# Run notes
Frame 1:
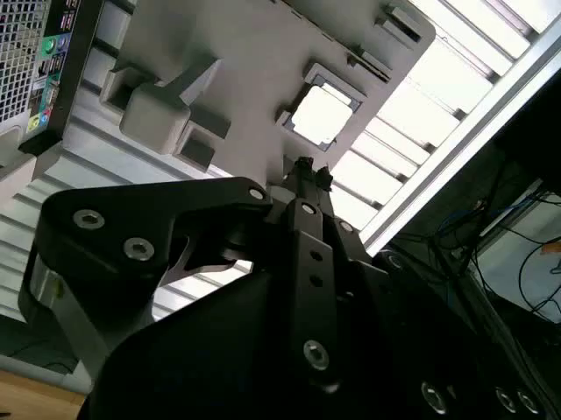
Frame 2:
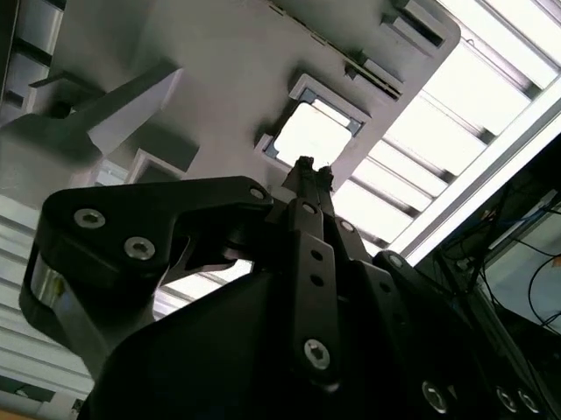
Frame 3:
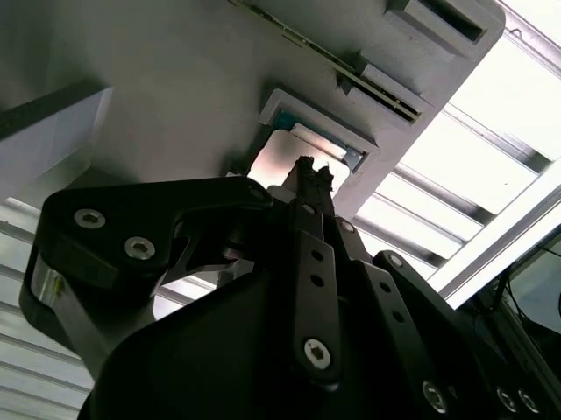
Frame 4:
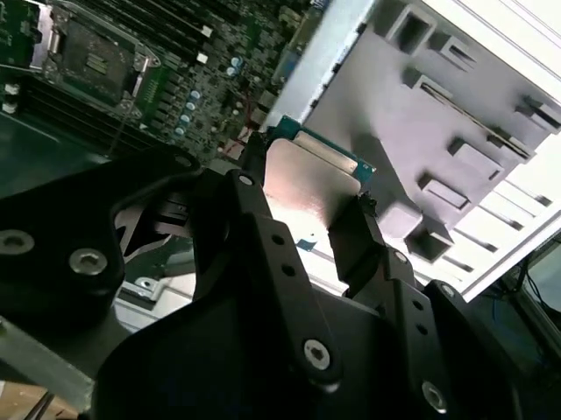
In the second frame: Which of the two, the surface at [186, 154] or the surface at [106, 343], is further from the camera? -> surface at [186, 154]
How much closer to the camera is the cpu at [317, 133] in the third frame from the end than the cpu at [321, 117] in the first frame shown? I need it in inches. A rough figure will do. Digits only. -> 3
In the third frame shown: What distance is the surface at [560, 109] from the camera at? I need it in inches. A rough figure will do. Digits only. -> 7
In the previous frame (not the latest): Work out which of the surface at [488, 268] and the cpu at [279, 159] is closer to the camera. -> cpu at [279, 159]
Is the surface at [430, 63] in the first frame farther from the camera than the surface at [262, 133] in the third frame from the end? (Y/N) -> Y
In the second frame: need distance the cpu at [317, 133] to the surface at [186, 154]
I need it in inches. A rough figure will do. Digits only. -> 4
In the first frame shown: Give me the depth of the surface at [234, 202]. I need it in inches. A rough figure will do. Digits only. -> 4
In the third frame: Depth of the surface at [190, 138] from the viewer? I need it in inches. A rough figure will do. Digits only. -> 7
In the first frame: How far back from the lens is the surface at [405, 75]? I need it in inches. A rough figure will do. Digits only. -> 12
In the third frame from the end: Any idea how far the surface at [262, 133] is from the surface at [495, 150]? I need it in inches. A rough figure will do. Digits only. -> 7
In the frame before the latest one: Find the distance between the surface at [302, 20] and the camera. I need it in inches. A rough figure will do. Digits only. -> 6
